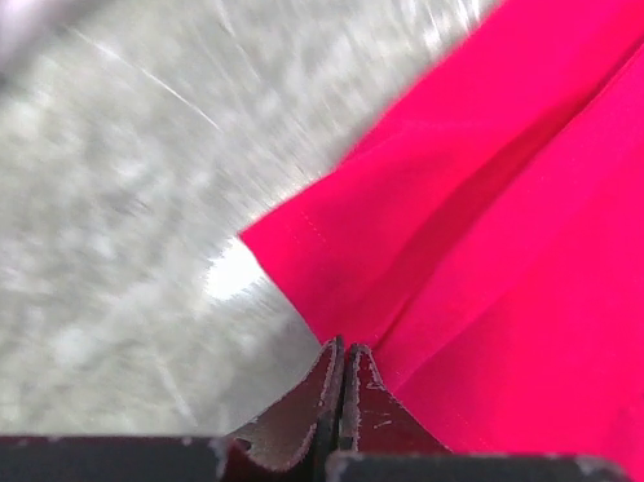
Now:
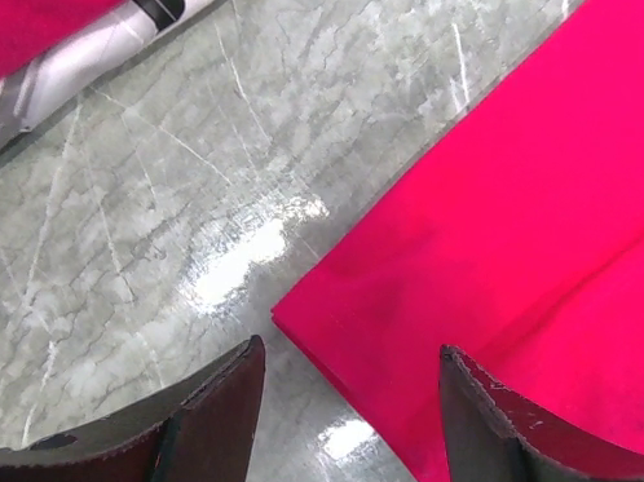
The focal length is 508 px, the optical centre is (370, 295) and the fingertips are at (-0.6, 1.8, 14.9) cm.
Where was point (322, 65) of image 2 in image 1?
out of view
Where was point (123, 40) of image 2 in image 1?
out of view
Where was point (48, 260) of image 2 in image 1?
[29, 219]
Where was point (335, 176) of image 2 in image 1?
[335, 120]
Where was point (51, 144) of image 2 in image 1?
[23, 90]
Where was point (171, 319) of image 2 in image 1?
[160, 281]
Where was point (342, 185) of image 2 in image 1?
[341, 129]
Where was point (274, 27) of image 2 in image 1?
out of view
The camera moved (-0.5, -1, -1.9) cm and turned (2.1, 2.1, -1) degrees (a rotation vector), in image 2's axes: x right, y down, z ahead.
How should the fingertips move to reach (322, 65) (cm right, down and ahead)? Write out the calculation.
Match in image 1: out of view, so can't triangulate
Depth by eye: about 20.5 cm
Right of the camera = (x - centre x) * depth / focal length = (322 - 370) * 20.5 / 508 = -1.9 cm
Down from the camera = (y - centre y) * depth / focal length = (65 - 295) * 20.5 / 508 = -9.3 cm
Offset = (right, down, depth) - fingertips = (-1.9, -9.3, 20.5) - (-0.6, 1.8, 14.9) = (-1.3, -11.1, 5.6) cm
Between the fingers? no
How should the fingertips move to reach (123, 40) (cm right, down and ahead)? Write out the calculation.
Match in image 1: out of view, so can't triangulate
Depth by eye: about 18.1 cm
Right of the camera: about -8.9 cm
Down from the camera: about -9.2 cm
Offset = (right, down, depth) - fingertips = (-8.9, -9.2, 18.1) - (-0.6, 1.8, 14.9) = (-8.3, -11.0, 3.2) cm
Between the fingers? no
